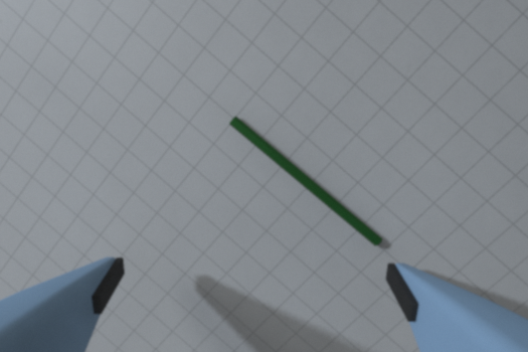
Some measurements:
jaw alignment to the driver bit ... Right: 0.015 metres, up: 0.023 metres.
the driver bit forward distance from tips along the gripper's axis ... 0.009 metres.
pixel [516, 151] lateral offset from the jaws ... Right: 0.070 metres.
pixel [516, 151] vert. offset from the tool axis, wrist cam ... Up: 0.033 metres.
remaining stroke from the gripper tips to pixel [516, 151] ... 0.005 metres.
